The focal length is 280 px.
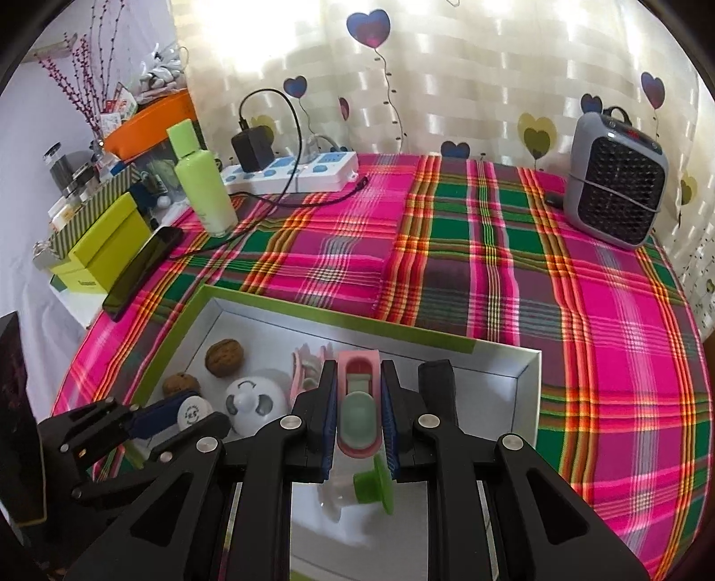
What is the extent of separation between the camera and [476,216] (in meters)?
0.251

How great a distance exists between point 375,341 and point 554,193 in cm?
30.2

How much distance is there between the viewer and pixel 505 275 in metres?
0.197

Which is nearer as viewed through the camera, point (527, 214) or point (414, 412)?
point (414, 412)

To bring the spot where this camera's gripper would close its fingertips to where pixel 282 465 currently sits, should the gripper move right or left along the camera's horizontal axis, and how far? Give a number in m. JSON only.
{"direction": "left", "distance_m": 0.020}

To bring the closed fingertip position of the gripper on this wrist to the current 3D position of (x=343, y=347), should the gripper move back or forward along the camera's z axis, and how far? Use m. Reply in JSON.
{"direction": "forward", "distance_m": 0.052}

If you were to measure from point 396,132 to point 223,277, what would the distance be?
0.333 m

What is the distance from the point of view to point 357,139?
39.7 centimetres

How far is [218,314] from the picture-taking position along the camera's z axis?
8.63 inches

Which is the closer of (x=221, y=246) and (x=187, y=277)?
(x=187, y=277)

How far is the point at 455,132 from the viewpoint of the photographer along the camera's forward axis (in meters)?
0.332

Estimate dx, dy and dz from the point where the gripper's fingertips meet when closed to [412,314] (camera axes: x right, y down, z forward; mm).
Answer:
(39, -26, 63)

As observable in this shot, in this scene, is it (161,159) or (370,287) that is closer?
(370,287)

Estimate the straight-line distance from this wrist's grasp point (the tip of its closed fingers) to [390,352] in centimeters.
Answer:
4.6

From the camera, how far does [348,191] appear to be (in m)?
0.318

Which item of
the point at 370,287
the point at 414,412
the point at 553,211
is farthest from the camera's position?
the point at 553,211

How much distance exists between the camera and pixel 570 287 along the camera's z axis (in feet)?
0.584

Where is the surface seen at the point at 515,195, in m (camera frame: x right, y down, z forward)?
(0.190, -0.124, 0.269)

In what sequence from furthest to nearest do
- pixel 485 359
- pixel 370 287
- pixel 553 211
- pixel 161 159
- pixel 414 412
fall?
pixel 161 159 > pixel 553 211 > pixel 370 287 > pixel 485 359 > pixel 414 412

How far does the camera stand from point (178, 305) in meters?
0.244

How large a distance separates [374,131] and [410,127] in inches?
2.26

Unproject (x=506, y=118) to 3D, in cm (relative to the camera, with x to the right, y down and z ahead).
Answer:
(22.7, -27.3, 30.0)

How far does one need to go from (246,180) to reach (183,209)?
18.0 centimetres

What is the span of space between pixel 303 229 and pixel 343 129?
0.801 feet

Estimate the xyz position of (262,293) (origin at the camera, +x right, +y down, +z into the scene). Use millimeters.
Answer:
(-80, -5, 229)

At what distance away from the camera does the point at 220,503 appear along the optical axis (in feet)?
0.170

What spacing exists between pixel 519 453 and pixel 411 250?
194 millimetres
